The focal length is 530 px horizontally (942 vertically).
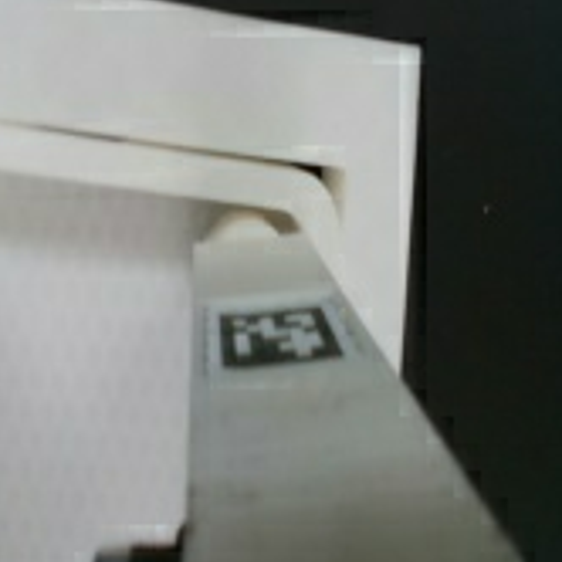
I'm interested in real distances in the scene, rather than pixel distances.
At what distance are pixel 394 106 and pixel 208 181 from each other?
54 millimetres

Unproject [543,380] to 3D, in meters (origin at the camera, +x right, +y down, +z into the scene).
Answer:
(0.098, 0.021, 0.201)

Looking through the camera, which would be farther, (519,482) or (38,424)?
(519,482)

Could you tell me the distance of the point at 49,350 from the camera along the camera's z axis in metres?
0.172

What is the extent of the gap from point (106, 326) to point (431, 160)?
11.4cm

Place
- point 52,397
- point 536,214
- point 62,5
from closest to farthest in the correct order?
point 62,5 → point 52,397 → point 536,214

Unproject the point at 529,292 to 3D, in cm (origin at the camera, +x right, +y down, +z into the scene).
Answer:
(9.0, 0.2, 19.7)

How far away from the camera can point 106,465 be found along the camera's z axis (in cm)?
17.8

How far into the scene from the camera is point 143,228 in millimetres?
173

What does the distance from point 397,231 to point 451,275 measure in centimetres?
4.4

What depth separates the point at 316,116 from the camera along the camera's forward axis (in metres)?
0.152

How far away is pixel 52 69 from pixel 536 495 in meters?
0.187

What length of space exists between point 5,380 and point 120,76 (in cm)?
7.2

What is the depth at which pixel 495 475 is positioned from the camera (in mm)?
202

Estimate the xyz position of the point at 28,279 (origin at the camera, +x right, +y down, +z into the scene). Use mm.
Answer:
(-80, 0, 169)

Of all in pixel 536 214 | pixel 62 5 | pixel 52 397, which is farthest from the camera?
pixel 536 214

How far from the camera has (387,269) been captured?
158mm

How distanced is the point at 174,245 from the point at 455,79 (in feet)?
0.329

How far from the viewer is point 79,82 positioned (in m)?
0.141

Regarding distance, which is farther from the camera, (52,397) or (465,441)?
(465,441)

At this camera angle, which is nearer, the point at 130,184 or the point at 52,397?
the point at 130,184

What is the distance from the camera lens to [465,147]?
0.617 ft

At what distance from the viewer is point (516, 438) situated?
202 millimetres
